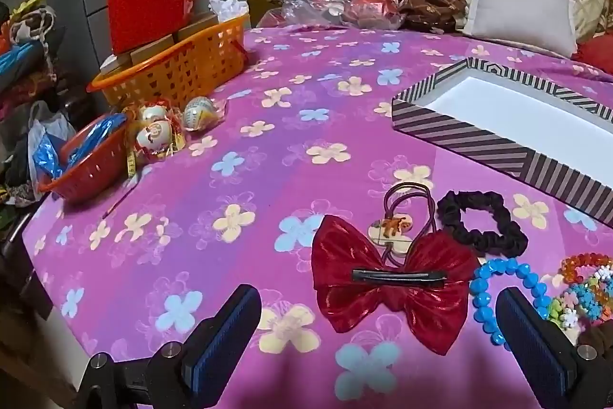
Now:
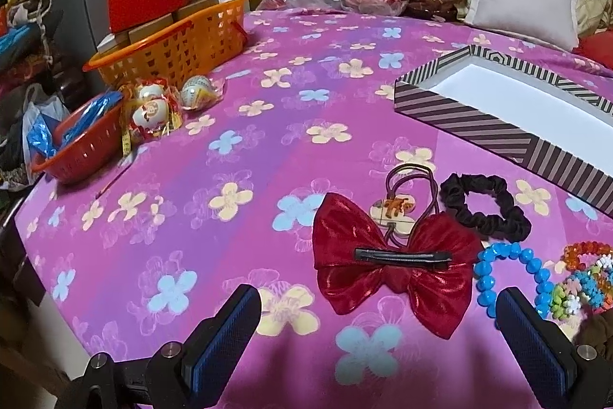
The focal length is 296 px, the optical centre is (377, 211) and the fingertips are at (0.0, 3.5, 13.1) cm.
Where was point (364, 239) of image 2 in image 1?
[362, 260]
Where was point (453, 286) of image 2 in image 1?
[448, 304]
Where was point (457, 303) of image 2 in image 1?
[453, 320]
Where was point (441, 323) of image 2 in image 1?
[437, 339]
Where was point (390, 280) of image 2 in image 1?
[387, 299]
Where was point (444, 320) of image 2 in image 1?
[440, 337]
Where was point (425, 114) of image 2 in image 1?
[423, 131]
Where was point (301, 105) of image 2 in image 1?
[302, 124]
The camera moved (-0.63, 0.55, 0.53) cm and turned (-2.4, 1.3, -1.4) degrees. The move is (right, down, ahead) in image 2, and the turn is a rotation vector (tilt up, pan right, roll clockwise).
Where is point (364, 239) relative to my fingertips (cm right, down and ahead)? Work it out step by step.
Match in image 1: (362, 260)
Lens distortion: small
Without the rotation = (362, 260) rotated by (2.4, -1.3, 1.4) degrees = (354, 247)
Parallax in x = 354 - 364 = -10 px
Pixels from centre = 354 - 377 = -23 px
Depth = (focal length * move right - pixels from centre * move ahead) / parallax = (296 * (-0.63) - (-23) * 0.53) / (-10) = (-186.48 - (-12.19)) / (-10) = -174.29 / (-10) = 17.4 cm
Right of the camera = (x - centre x) * depth / focal length = (364 - 377) * 17.4 / 296 = -0.8 cm
Down from the camera = (y - centre y) * depth / focal length = (239 - 211) * 17.4 / 296 = 1.6 cm
From the fingertips = (right, down, depth) - fingertips = (-0.8, 1.6, 17.4) - (0.0, 3.5, 13.1) = (-0.8, -1.9, 4.3) cm
Between the fingers? no
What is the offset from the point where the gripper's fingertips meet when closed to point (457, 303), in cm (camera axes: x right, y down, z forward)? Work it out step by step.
Match in image 1: (453, 320)
Lens distortion: small
Without the rotation = (453, 320) rotated by (2.4, -1.3, 1.4) degrees = (442, 307)
Parallax in x = 442 - 457 = -15 px
Pixels from centre = 442 - 377 = 65 px
Depth = (focal length * move right - pixels from centre * move ahead) / parallax = (296 * (-0.63) - 65 * 0.53) / (-15) = (-186.48 - 34.45) / (-15) = -220.93 / (-15) = 14.7 cm
Right of the camera ~ 4.3 cm
Down from the camera ~ 4.9 cm
From the fingertips = (right, down, depth) - fingertips = (4.3, 4.9, 14.7) - (0.0, 3.5, 13.1) = (4.3, 1.4, 1.6) cm
Between the fingers? maybe
